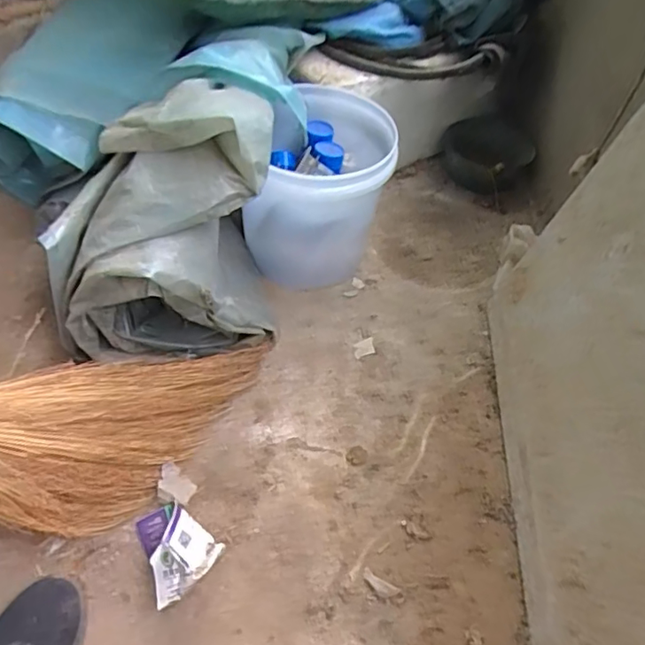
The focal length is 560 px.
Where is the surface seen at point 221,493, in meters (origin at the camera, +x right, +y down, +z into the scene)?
(-0.127, 0.214, 0.702)

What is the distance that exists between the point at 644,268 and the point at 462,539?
14.78 inches

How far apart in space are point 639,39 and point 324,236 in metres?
0.488

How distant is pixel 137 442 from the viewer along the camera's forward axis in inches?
27.08

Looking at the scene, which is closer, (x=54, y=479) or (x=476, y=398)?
(x=54, y=479)

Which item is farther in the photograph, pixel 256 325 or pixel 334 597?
pixel 256 325

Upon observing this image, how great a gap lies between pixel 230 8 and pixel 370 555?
0.687m

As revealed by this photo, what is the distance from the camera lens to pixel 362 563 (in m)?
0.663

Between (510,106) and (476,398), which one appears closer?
(476,398)

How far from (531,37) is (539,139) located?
191 millimetres

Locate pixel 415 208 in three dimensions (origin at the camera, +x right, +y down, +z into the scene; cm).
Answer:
(17.2, -21.1, 104.2)

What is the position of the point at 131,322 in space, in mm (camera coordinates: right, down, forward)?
(-259, 1, 762)

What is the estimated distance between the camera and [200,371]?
75.2 cm

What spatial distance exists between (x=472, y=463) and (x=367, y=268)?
1.185 ft

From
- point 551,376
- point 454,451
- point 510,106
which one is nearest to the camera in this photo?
point 551,376

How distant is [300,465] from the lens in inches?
29.04

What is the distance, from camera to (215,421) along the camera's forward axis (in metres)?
0.759

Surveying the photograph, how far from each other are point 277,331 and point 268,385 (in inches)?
3.39

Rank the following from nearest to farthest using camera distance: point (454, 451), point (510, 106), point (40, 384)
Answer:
1. point (40, 384)
2. point (454, 451)
3. point (510, 106)

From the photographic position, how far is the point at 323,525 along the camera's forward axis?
0.688 meters

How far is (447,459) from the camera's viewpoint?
0.754 metres

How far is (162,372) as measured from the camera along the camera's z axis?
72.0 centimetres

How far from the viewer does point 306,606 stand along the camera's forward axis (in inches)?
24.74
